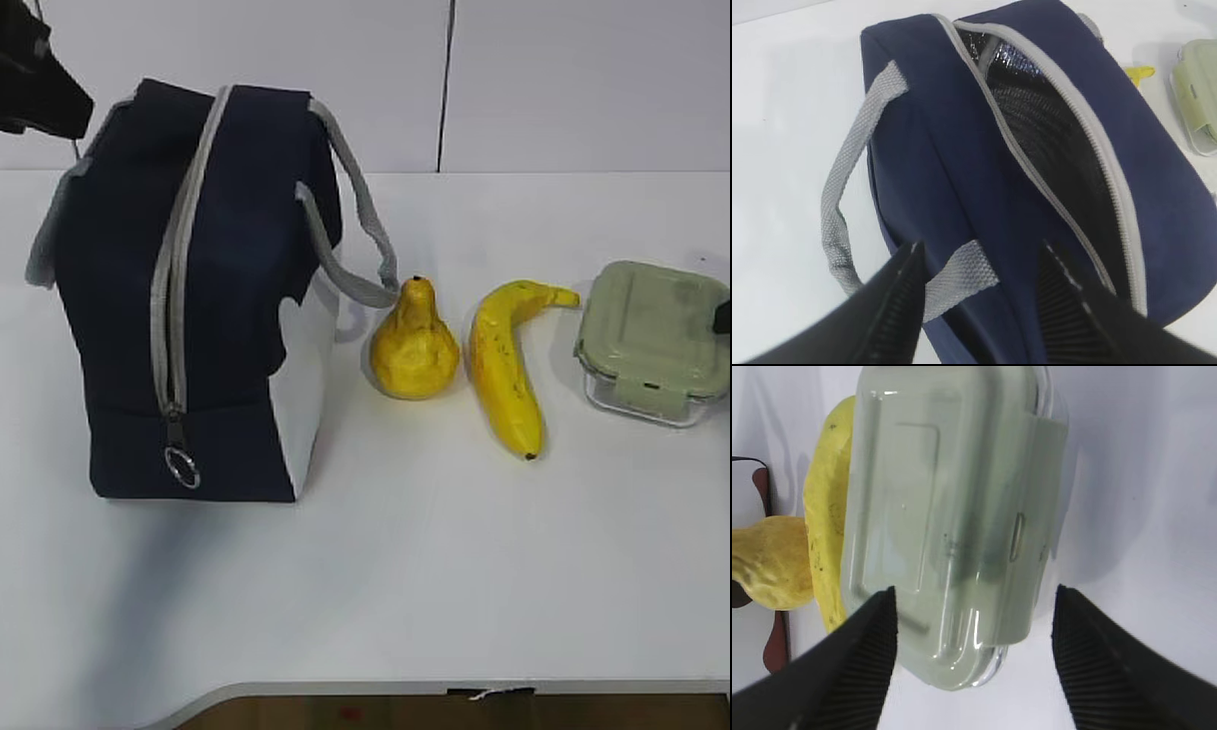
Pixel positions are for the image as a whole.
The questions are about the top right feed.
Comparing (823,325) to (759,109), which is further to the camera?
(759,109)

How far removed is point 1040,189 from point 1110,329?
0.360ft

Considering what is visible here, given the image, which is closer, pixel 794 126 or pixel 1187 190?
pixel 1187 190

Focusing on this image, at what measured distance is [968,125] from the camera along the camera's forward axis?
182mm

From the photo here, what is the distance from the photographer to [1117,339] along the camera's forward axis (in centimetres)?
6.7

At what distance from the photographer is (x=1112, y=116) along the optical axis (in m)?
0.179

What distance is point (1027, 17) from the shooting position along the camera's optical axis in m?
0.217

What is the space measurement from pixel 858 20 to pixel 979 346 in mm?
408

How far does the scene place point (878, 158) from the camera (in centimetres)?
21.5

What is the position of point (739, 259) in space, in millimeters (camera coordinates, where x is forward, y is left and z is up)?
(335, 209, -80)

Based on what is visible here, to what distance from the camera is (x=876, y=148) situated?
21.4 cm

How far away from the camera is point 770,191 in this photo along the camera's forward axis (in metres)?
0.364

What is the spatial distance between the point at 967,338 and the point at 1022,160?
0.112 metres

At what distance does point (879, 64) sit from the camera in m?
0.203

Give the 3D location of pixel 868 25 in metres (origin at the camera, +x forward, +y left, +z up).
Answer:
(0.464, 0.132, 0.178)

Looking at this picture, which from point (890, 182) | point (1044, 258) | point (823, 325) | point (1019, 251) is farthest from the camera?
point (890, 182)

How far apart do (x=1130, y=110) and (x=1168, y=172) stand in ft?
0.113
